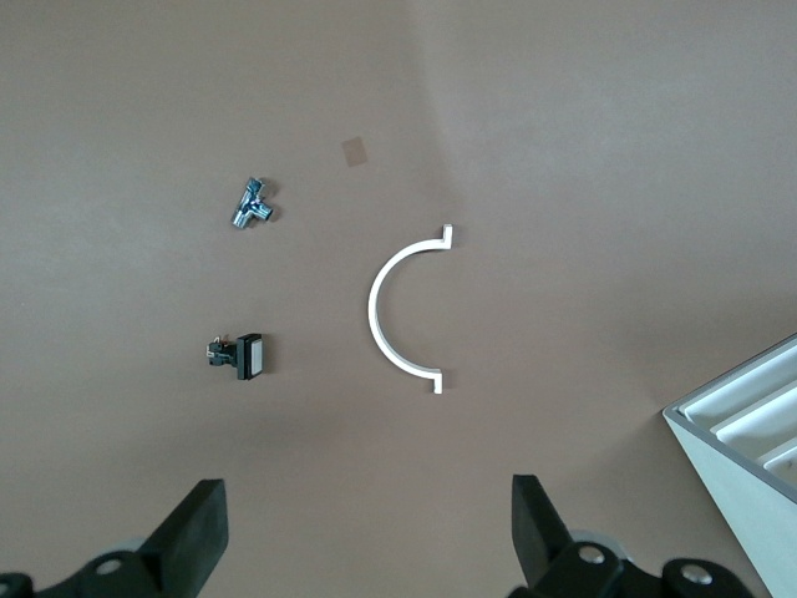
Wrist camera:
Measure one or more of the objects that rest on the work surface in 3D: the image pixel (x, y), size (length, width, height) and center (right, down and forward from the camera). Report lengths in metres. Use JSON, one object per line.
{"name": "white curved plastic handle", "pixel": [445, 243], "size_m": [0.193, 0.091, 0.021], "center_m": [0.011, 0.009, 0.567]}

